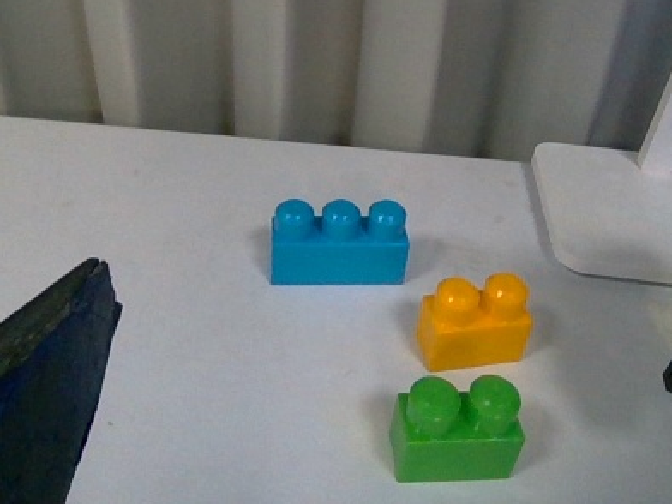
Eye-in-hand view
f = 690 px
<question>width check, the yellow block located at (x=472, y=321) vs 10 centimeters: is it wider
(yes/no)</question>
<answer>No</answer>
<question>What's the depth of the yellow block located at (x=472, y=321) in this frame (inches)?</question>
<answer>Roughly 16.5 inches from the viewpoint.</answer>
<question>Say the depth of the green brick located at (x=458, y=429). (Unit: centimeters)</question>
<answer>Estimated at 35.9 centimeters.</answer>
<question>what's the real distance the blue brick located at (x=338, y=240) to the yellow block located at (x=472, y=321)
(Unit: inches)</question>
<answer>Just about 4.3 inches.</answer>
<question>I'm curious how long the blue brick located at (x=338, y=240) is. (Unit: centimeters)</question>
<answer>About 9.6 centimeters.</answer>
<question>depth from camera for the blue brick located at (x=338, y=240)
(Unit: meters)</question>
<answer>0.478 meters.</answer>
